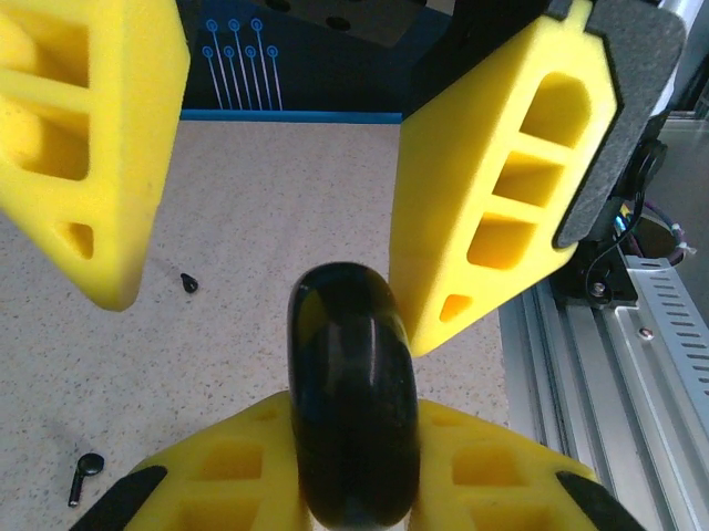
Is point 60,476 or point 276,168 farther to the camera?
point 276,168

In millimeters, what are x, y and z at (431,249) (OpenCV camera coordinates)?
(14, -3, 79)

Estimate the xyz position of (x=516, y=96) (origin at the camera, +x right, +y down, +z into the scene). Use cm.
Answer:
(2.5, -2.6, 6.5)

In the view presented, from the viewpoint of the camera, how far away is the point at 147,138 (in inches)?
2.77

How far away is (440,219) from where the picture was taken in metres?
0.08

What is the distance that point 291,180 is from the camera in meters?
0.56

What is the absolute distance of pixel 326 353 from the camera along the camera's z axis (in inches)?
2.45

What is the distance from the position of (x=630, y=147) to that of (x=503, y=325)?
325mm

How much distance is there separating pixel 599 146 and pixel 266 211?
469 mm

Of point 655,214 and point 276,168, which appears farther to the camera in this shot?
point 276,168

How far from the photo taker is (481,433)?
2.76 inches

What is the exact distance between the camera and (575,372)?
336 mm

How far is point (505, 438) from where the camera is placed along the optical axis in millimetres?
68

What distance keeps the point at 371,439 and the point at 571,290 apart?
0.38m

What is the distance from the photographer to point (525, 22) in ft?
0.21

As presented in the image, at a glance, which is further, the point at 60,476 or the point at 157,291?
the point at 157,291

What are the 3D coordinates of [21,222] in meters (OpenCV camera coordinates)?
(-0.048, -0.006, 0.061)

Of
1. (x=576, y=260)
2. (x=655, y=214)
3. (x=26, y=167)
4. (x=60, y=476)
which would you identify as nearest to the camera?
(x=26, y=167)

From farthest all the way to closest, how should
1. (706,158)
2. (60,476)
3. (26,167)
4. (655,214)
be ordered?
(706,158)
(655,214)
(60,476)
(26,167)

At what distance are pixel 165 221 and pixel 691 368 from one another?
0.53 m

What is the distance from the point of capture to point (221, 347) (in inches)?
14.62

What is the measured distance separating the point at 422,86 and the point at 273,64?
2.211ft

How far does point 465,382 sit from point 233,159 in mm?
450
